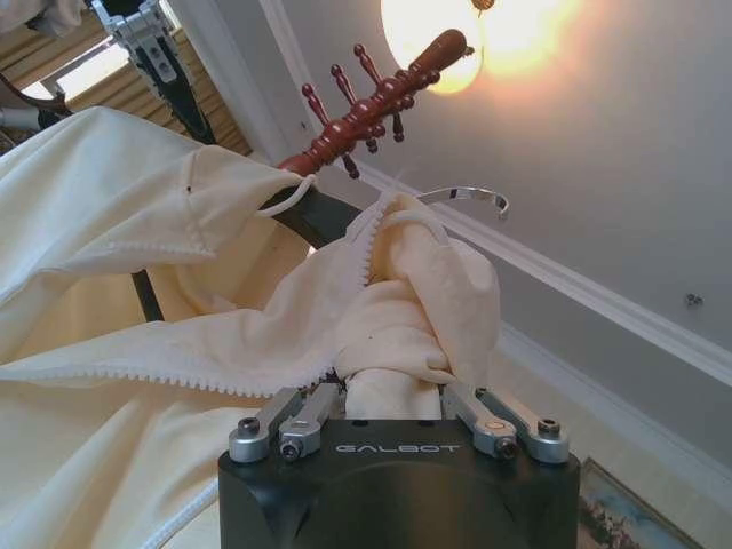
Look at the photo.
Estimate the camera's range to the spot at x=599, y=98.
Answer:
It's roughly 194.4 cm from the lens.
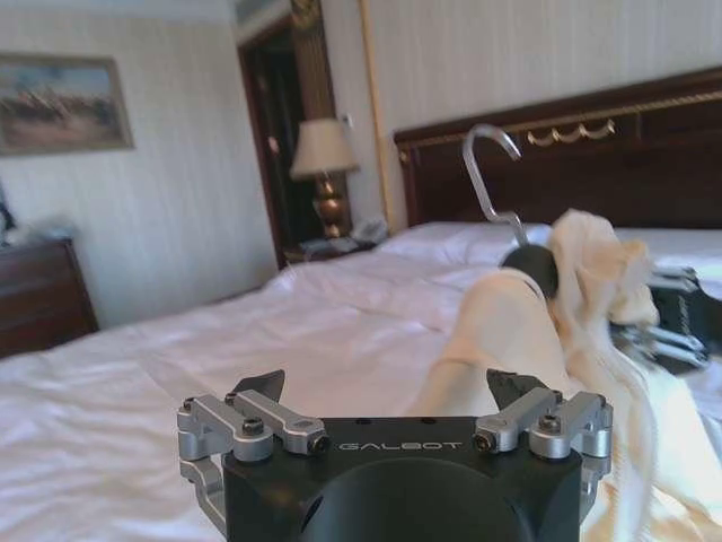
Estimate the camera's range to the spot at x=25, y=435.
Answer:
It's roughly 92.9 cm from the lens.
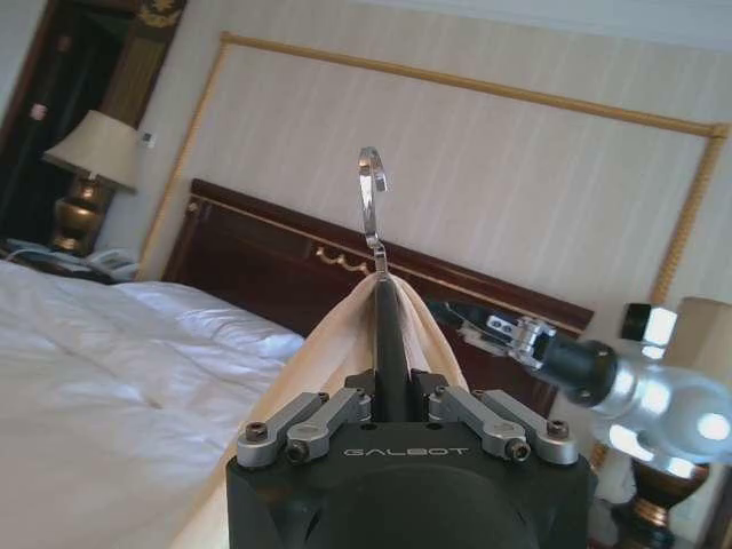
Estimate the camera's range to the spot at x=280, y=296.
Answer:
It's roughly 208.4 cm from the lens.
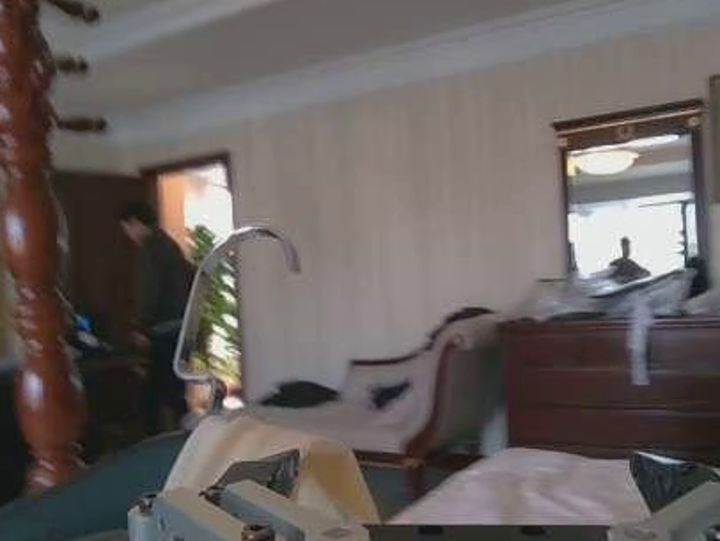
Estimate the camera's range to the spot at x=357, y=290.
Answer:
It's roughly 442.3 cm from the lens.
